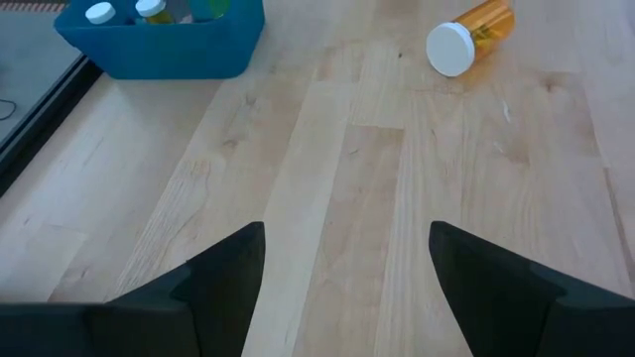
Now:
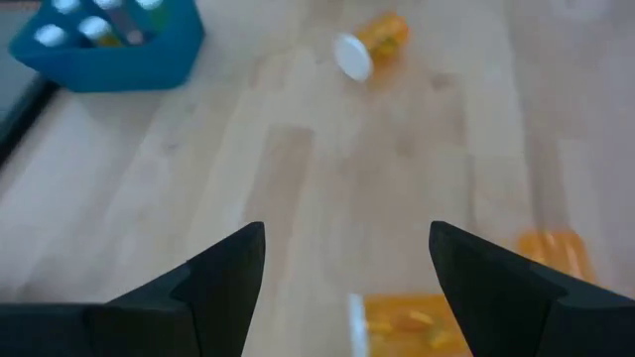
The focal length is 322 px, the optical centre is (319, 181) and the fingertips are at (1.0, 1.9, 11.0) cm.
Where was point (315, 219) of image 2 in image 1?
[415, 235]
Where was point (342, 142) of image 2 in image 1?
[439, 146]
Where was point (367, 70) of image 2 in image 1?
[468, 64]
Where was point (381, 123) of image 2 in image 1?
[485, 126]
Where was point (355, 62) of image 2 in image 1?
[453, 55]
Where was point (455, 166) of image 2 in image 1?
[589, 179]
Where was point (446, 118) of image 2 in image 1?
[567, 123]
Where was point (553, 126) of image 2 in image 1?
out of view
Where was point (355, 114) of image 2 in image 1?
[451, 114]
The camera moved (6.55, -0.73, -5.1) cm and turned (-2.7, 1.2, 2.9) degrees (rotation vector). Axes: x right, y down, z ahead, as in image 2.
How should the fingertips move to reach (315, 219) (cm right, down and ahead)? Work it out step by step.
Match in image 1: (415, 235)
Lens distortion: small
Without the rotation = (415, 235) rotated by (2.7, -1.2, -2.9) degrees = (409, 215)
Shift in x = 409 - 315 = 94 px
Pixels from centre = 409 - 319 = 90 px
Depth = (focal length · move right - pixels from centre · move ahead) / shift = (322 · 6.55 - 90 · (-5.1)) / 94 = (2109.1 - (-459)) / 94 = 2568.1 / 94 = 27.3 cm
Right of the camera = (x - centre x) · depth / focal length = (315 - 319) · 27.3 / 322 = -0.3 cm
Down from the camera = (y - centre y) · depth / focal length = (219 - 181) · 27.3 / 322 = 3.2 cm
From the fingertips = (right, down, depth) - fingertips = (-0.3, 3.2, 27.3) - (1.0, 1.9, 11.0) = (-1.3, 1.3, 16.3) cm
If I closed now, would that point be between the fingertips? no
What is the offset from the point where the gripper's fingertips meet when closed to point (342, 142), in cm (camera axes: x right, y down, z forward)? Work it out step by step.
Match in image 1: (439, 146)
Lens distortion: small
Without the rotation = (439, 146) rotated by (2.7, -1.2, -2.9) degrees = (430, 125)
Shift in x = 430 - 342 = 88 px
Pixels from centre = 430 - 319 = 111 px
Depth = (focal length · move right - pixels from centre · move ahead) / shift = (322 · 6.55 - 111 · (-5.1)) / 88 = (2109.1 - (-566.1)) / 88 = 2675.2 / 88 = 30.4 cm
Right of the camera = (x - centre x) · depth / focal length = (342 - 319) · 30.4 / 322 = 2.2 cm
Down from the camera = (y - centre y) · depth / focal length = (142 - 181) · 30.4 / 322 = -3.7 cm
From the fingertips = (right, down, depth) - fingertips = (2.2, -3.7, 30.4) - (1.0, 1.9, 11.0) = (1.2, -5.6, 19.4) cm
If I closed now, would that point be between the fingertips? no
